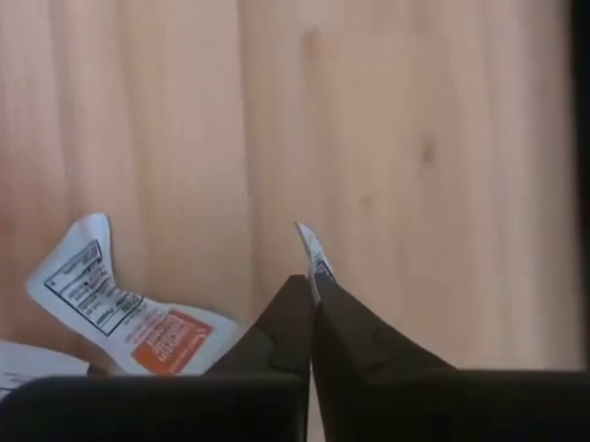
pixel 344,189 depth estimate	0.14 metres
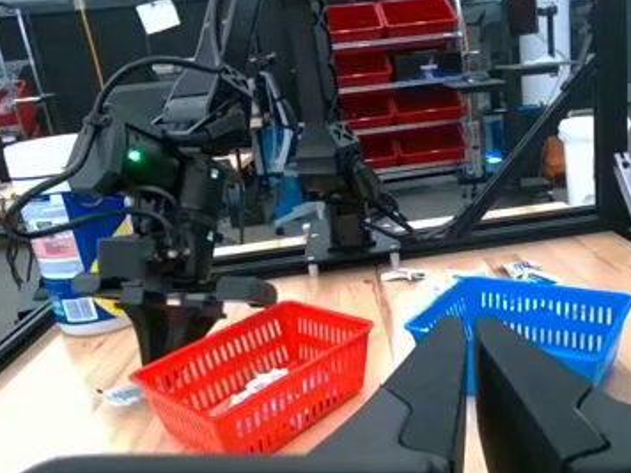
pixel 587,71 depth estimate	0.71 metres
